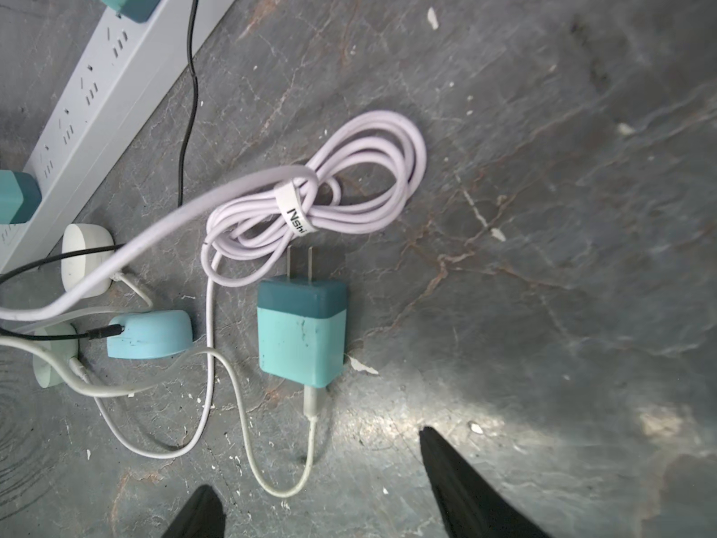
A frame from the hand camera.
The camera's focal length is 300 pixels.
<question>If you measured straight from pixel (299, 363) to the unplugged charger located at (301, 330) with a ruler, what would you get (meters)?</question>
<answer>0.016 meters</answer>
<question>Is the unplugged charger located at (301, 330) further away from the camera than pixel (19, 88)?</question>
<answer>no</answer>
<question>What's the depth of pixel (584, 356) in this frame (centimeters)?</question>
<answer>13.1 centimeters</answer>
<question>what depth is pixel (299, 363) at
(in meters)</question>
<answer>0.151 meters</answer>
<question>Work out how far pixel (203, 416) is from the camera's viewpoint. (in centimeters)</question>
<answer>21.4 centimeters</answer>
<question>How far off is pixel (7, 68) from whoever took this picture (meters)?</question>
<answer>0.320 meters</answer>
